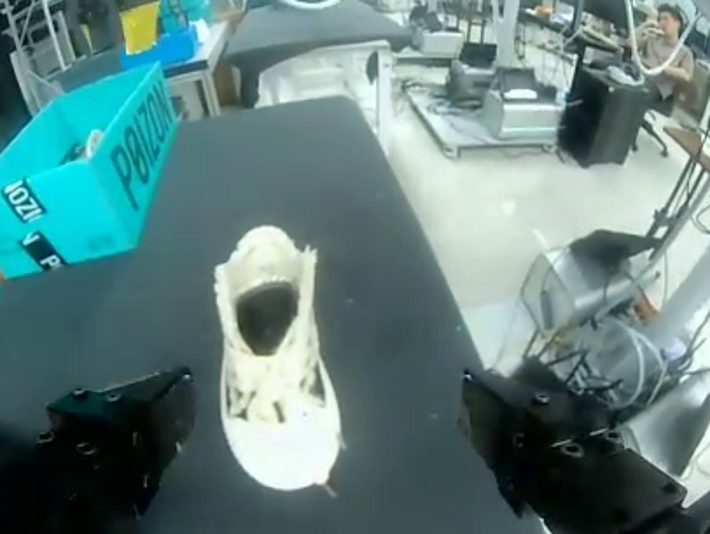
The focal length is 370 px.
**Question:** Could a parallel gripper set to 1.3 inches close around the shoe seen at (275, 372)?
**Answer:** No

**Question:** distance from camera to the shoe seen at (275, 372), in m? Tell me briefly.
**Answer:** The shoe seen at (275, 372) lies at roughly 0.256 metres from the camera.

